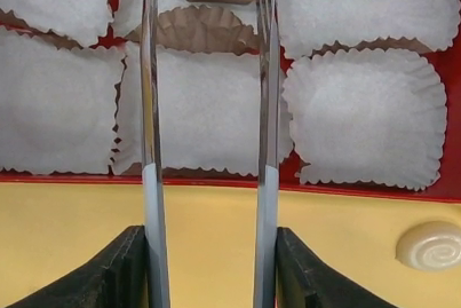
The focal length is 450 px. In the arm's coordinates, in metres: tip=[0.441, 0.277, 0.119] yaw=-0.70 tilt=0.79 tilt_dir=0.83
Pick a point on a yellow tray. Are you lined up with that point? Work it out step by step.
Yellow tray: at (0, 239)
Where the gripper would land, going straight down: (212, 201)
Gap right in the image ≈ -0.116 m
Gap up in the image ≈ -0.019 m
Image right, in the arm's axes = (cos(yaw), sin(yaw)) = (cos(-0.70), sin(-0.70)) = (0.765, -0.644)
Image up, in the arm's axes = (-sin(yaw), cos(yaw)) = (0.644, 0.765)
Move = gap right × image right + gap up × image up = -0.116 × (0.765, -0.644) + (-0.019) × (0.644, 0.765) = (-0.101, 0.060) m
Goal = tip + move = (0.441, 0.277) + (-0.101, 0.060) = (0.340, 0.337) m
Length of the move = √((-0.101)² + 0.060²) = 0.117 m
Lined up (within 0.02 m)? 0.117 ≥ 0.02, so no
